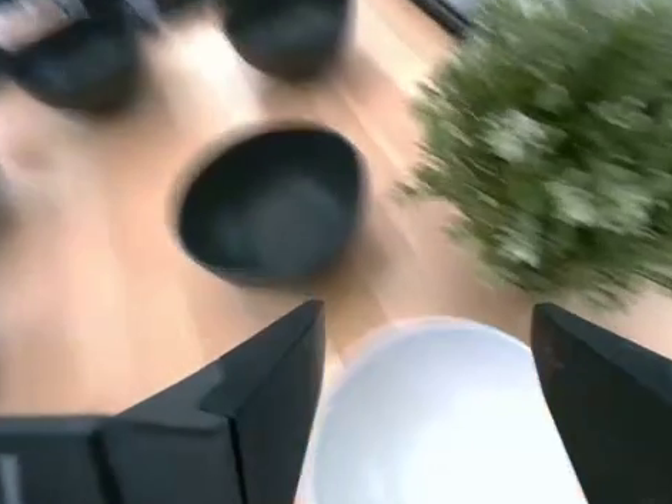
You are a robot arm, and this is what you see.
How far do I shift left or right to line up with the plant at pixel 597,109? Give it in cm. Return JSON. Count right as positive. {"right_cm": 8.4}
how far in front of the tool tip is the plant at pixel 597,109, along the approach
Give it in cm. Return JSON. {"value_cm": 11.4}
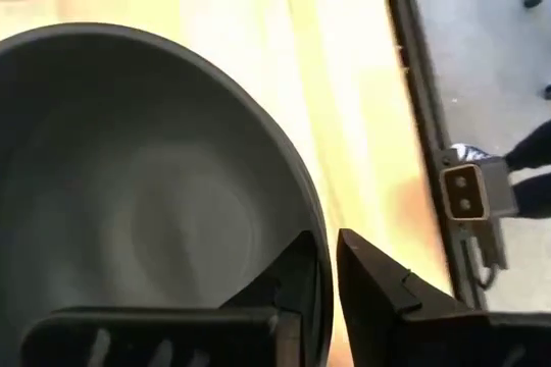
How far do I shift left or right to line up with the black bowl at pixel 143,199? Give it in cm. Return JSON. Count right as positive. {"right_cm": -7.7}
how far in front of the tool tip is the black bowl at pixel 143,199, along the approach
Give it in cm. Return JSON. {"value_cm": 3.5}
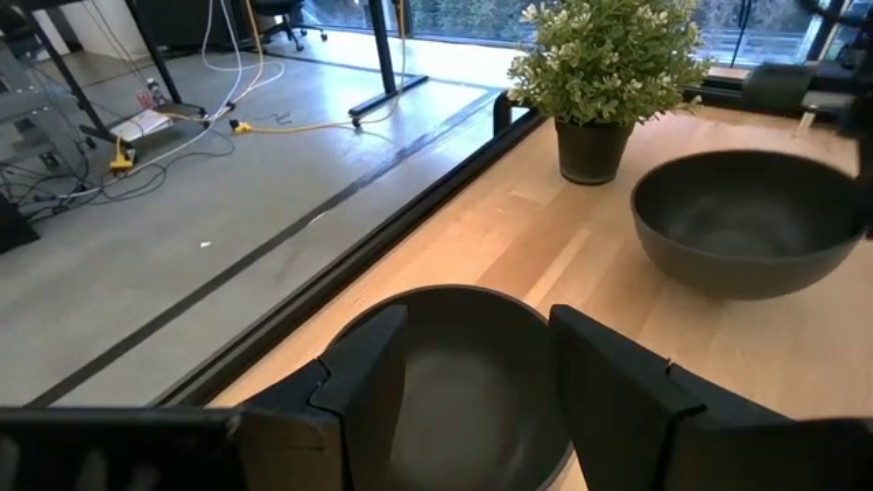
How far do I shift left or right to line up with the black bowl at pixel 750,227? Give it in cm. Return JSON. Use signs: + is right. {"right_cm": 26.3}
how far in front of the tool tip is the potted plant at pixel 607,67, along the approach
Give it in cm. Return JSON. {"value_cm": 33.4}
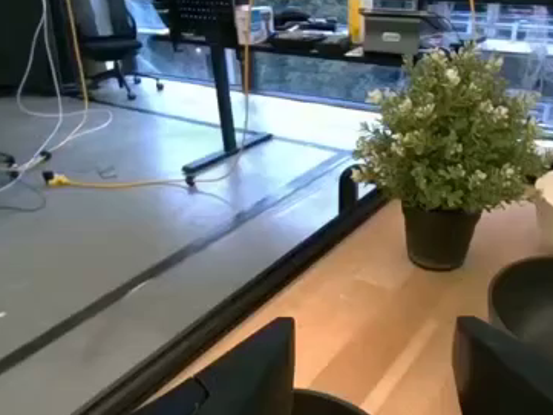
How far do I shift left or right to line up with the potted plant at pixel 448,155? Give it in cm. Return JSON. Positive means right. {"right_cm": 9.1}
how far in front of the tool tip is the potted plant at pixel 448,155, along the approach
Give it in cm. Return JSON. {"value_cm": 34.5}
